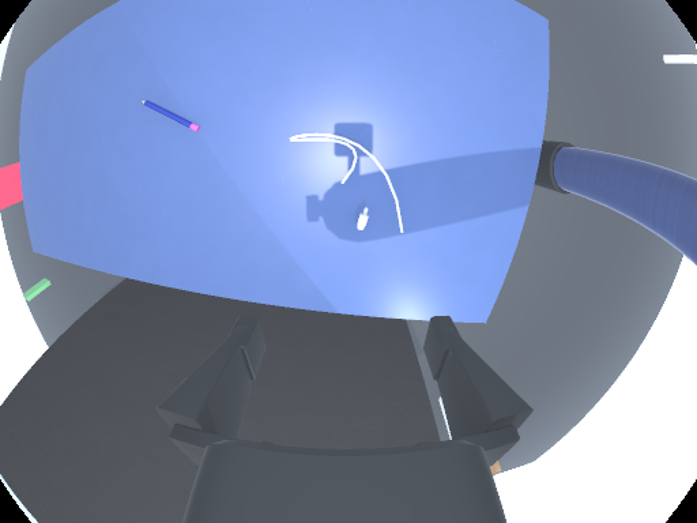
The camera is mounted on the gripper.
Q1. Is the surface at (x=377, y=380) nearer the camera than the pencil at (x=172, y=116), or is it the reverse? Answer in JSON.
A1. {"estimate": "pencil at (x=172, y=116)"}

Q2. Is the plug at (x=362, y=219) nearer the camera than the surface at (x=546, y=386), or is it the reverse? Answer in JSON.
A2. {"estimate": "plug at (x=362, y=219)"}

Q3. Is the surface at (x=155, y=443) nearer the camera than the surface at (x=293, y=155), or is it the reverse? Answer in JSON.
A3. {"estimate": "surface at (x=293, y=155)"}

